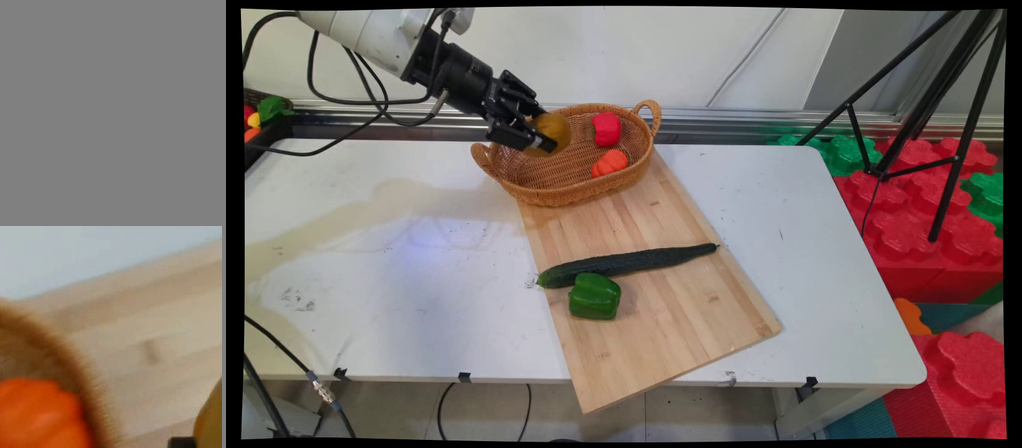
Who's closer to the camera, point (46, 436) or point (124, 270)? Tell me briefly.
Of point (124, 270) and point (46, 436), the one nearer the lens is point (46, 436).
Who's closer to the camera, point (75, 371) or point (148, 269)? Tell me briefly.
Of point (148, 269) and point (75, 371), the one nearer the lens is point (75, 371).
Who's closer to the camera, point (104, 421) or point (198, 312)? Tell me briefly.
Of point (198, 312) and point (104, 421), the one nearer the lens is point (104, 421).
How far off is point (198, 312) from point (104, 421) in metres? Tell me briefly.
The straight-line distance between point (104, 421) and point (198, 312) is 0.154 m.
